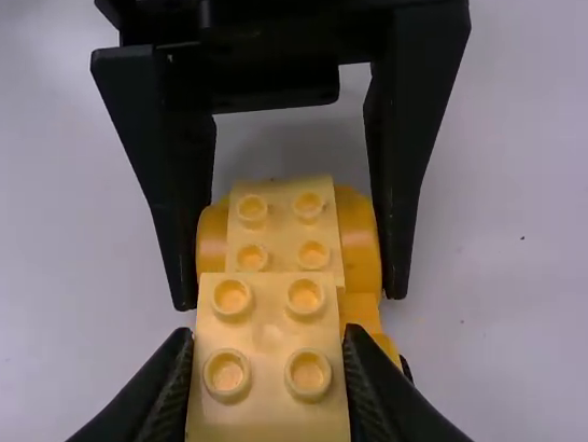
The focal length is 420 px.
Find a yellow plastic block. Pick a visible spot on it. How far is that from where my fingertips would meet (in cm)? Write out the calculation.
Where the fingertips would meet: pixel (270, 350), depth ≈ 9.5 cm
Yellow plastic block: pixel (267, 390), depth ≈ 8.5 cm
Ahead = object depth − fingertip depth = 8.5 − 9.5 = -1.0 cm
Right of the fingertips ≈ -0.1 cm
Down from the fingertips ≈ 0.4 cm
Distance = √(ahead² + right² + down²) = √((-1.0)² + (-0.1)² + 0.4²) = 1.1 cm
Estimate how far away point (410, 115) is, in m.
0.110
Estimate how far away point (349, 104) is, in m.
0.202
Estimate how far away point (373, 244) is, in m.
0.117
